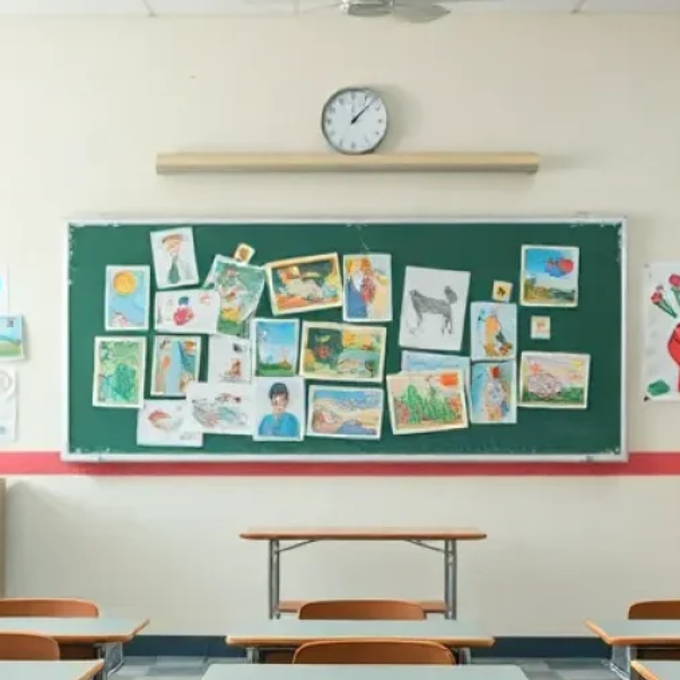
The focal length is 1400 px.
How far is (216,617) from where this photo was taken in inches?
289

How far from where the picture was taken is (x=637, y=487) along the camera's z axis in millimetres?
7319

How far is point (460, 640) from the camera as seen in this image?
147 inches

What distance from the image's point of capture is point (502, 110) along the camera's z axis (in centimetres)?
743

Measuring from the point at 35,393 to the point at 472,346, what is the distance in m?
2.30

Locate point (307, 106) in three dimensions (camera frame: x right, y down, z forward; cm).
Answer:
(-17, -121, 747)

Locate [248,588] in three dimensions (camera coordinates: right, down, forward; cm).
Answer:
(-48, 131, 733)

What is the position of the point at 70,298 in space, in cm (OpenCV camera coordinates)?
(-140, -21, 737)

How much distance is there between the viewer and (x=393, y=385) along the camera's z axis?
288 inches

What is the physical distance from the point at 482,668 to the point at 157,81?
492 centimetres

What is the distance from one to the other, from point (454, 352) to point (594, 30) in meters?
1.82

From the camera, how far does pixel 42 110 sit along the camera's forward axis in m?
7.48

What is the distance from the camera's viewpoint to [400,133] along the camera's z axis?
293 inches

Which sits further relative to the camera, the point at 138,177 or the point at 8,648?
the point at 138,177

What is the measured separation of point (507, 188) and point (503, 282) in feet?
1.61

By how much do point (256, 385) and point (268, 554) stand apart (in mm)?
884

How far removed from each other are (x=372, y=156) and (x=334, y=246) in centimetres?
50

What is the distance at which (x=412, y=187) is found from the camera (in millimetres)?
7405

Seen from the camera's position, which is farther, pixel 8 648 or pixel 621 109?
pixel 621 109

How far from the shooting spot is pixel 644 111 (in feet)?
24.4
